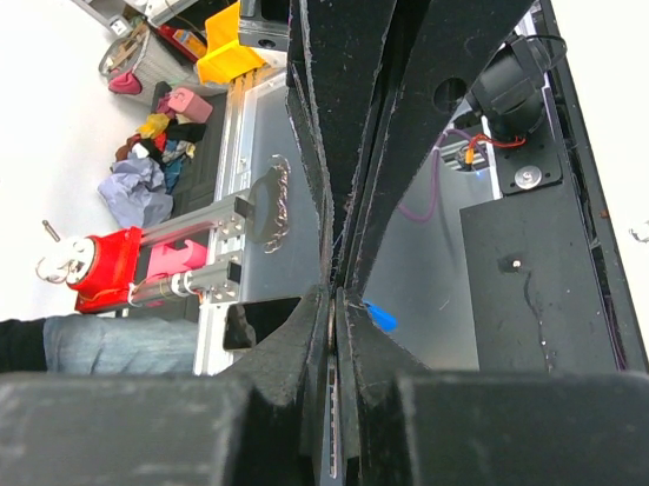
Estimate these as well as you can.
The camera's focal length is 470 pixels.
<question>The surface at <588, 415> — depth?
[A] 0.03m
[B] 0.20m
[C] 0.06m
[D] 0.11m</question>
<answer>[A]</answer>
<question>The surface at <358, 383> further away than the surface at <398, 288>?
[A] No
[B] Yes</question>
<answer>[A]</answer>
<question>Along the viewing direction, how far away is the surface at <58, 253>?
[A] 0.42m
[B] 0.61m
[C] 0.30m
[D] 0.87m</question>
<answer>[D]</answer>
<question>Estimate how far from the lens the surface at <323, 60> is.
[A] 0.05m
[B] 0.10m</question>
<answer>[B]</answer>
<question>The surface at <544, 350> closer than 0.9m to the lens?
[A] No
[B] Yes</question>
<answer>[B]</answer>
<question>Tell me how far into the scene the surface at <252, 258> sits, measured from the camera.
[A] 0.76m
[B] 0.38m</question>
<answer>[A]</answer>
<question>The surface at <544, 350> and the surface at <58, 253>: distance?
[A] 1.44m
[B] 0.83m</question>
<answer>[B]</answer>
